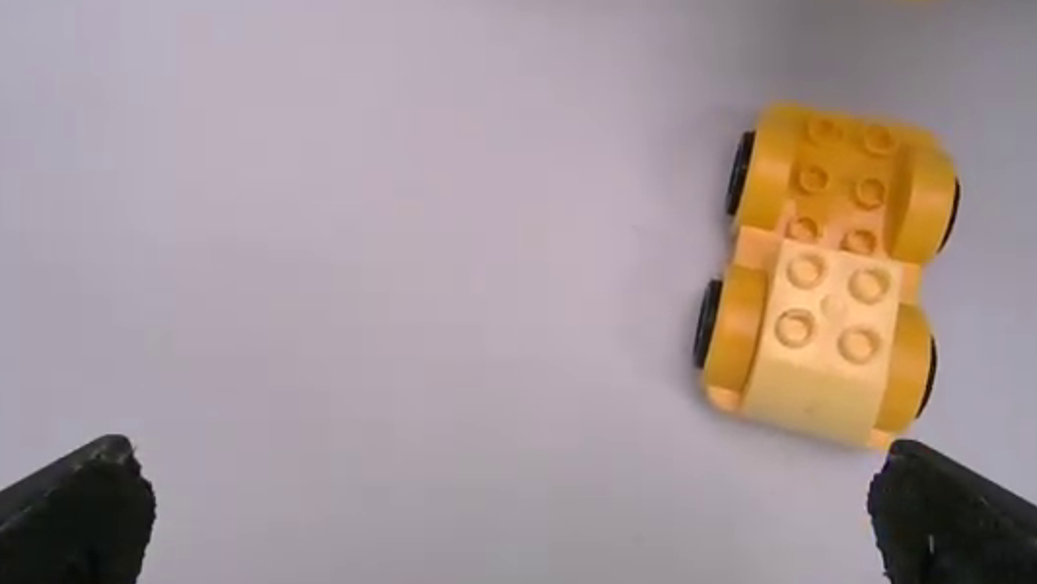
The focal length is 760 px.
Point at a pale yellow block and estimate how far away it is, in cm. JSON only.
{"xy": [818, 380], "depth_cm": 19.6}
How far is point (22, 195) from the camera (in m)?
0.295
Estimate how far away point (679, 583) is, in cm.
22.0
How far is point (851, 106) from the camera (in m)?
0.251
